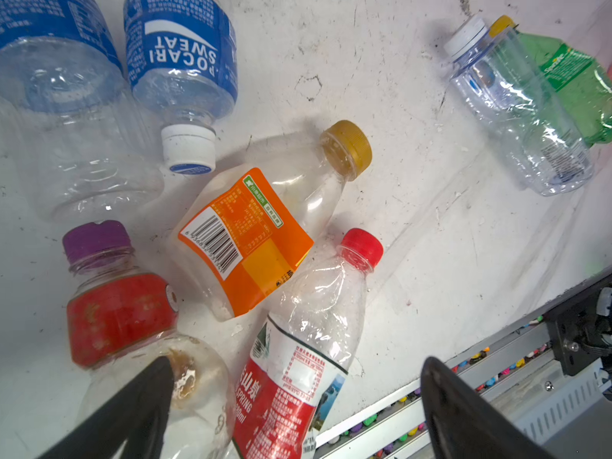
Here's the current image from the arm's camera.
Quick check: how far is the red-capped bottle at (317,318) from the point at (143,167)?
13.2 centimeters
Quick check: how far is the point at (143,94) from the point at (197,331)?
15.0 centimeters
Quick check: how far is the point at (279,93) from the point at (116,390)?
21.4 centimeters
Quick check: how far is the point at (306,199) from the point at (292,329)?
7.9 centimeters
i need the depth for the red-capped bottle at (317,318)
16.5 centimeters
